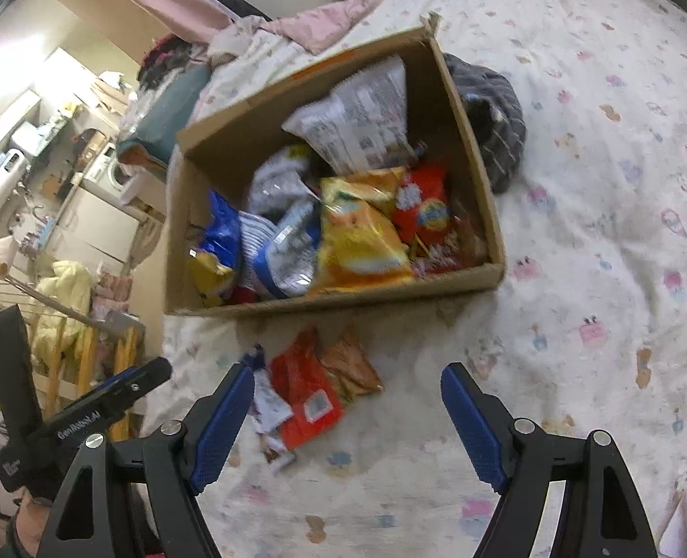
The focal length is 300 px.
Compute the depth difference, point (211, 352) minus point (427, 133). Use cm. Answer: 5.7
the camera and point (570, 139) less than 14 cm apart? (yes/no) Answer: No.
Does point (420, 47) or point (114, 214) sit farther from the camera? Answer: point (114, 214)
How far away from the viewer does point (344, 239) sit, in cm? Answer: 19.0
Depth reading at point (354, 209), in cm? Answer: 18.9
